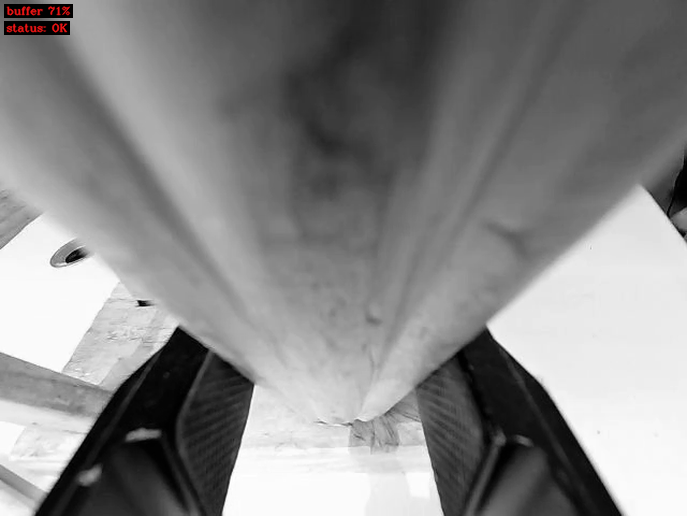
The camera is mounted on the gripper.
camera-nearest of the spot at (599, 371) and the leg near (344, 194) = leg near (344, 194)
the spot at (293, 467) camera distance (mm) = 162
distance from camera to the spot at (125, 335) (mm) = 214
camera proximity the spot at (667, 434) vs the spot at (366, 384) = spot at (366, 384)
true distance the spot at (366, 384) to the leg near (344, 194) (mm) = 42
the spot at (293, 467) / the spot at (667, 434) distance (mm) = 189
